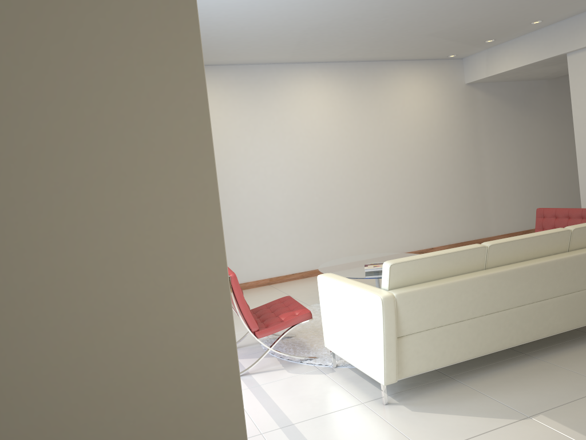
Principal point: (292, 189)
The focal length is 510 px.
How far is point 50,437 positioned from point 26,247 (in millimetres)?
396

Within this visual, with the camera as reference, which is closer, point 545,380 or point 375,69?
point 545,380

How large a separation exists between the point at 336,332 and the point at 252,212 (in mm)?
3696

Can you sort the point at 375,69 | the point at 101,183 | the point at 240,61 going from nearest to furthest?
the point at 101,183 → the point at 240,61 → the point at 375,69

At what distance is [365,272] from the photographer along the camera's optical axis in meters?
5.45

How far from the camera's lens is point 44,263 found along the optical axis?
41.1 inches

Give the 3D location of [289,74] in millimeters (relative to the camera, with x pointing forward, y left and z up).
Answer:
(7498, 47, 1713)

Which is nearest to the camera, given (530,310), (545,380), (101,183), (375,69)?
(101,183)

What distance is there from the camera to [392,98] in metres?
8.13

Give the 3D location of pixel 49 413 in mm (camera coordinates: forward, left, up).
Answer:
(1043, 501, -460)

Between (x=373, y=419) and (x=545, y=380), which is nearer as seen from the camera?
(x=373, y=419)

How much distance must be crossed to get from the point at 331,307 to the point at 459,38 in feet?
16.3

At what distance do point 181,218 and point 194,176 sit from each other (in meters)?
0.10

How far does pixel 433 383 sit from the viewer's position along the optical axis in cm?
349

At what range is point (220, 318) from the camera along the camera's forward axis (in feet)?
3.85

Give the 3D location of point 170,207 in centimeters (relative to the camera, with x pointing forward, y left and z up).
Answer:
(114, 27, -4)

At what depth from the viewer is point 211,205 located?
1.17 meters

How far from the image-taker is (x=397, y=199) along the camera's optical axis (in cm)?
813

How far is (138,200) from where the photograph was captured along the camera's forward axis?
1112 millimetres

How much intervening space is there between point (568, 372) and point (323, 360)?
177 cm

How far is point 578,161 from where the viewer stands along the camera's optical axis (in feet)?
22.7

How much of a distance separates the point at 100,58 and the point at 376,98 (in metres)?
7.24

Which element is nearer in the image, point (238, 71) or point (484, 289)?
point (484, 289)
